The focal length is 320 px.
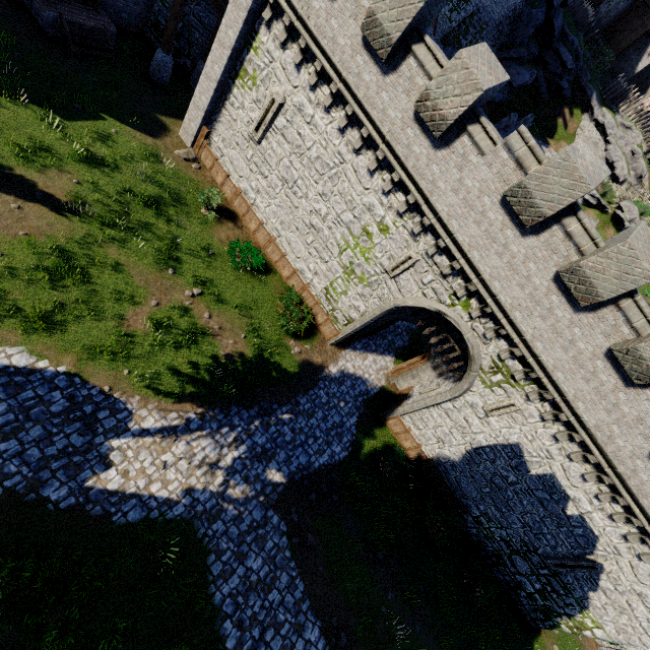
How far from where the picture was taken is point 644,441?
11031 millimetres

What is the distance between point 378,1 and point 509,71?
30.0m

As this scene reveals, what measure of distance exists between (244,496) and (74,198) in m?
12.7

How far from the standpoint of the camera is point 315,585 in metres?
11.3

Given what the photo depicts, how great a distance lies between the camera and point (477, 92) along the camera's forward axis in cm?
934

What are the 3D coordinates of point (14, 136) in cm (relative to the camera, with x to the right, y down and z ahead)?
(-1117, -678, 1170)

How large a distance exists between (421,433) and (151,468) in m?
12.4

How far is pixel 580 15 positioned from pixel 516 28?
32.3 ft

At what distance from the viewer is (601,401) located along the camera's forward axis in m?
11.2

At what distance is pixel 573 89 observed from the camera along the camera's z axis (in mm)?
34312

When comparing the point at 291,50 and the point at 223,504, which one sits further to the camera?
the point at 291,50

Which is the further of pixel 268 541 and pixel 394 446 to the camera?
pixel 394 446

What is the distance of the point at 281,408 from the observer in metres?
14.0

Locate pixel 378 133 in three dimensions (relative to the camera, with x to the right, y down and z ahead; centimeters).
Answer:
(193, -694, 1179)

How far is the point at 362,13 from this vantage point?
1052cm

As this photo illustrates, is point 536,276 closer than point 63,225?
Yes

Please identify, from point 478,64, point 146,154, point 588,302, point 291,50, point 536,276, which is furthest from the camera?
point 146,154

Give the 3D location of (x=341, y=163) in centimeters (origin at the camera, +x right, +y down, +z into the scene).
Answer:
(69, -667, 1338)

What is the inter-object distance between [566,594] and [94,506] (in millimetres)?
21112

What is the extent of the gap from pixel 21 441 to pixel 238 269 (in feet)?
32.7

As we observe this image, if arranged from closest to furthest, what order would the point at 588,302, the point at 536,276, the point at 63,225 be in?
the point at 588,302
the point at 536,276
the point at 63,225

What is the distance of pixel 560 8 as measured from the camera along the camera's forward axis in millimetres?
27891

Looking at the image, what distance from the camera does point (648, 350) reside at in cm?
955
